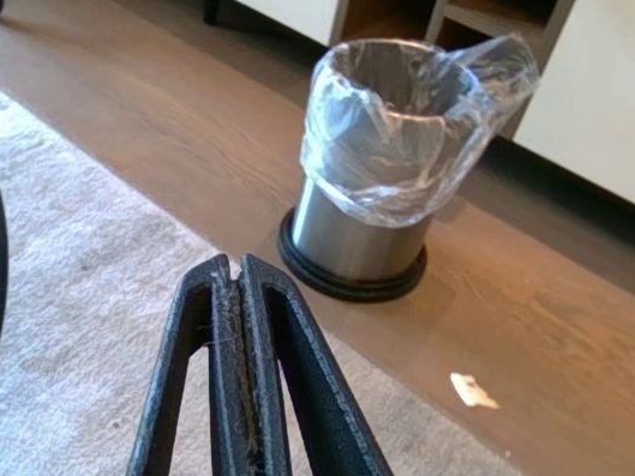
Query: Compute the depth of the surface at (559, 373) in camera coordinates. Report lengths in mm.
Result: The distance from the camera to the surface at (559, 373) is 1140 mm.
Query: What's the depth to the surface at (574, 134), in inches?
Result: The distance from the camera to the surface at (574, 134) is 51 in.
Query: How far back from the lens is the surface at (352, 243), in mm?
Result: The distance from the camera to the surface at (352, 243) is 1135 mm.
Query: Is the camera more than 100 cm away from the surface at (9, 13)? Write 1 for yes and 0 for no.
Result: 1
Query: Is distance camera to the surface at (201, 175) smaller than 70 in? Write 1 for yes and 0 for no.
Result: 1
